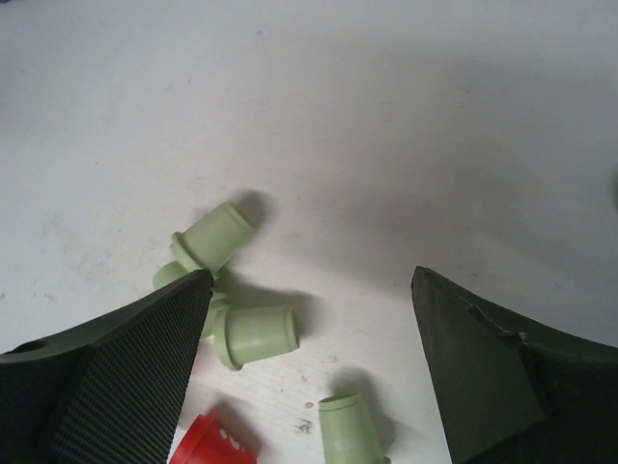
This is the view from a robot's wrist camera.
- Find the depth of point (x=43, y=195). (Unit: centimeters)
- ~27.8 centimeters
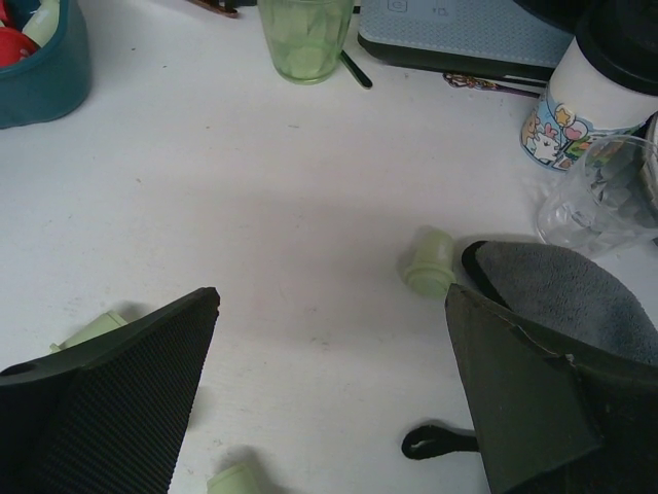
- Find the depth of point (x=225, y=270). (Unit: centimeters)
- ~29.3 centimeters
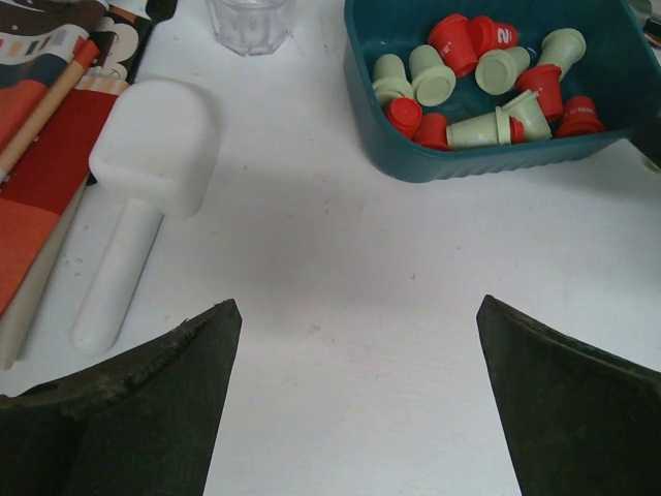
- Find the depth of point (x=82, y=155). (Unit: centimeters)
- ~26.5 centimeters
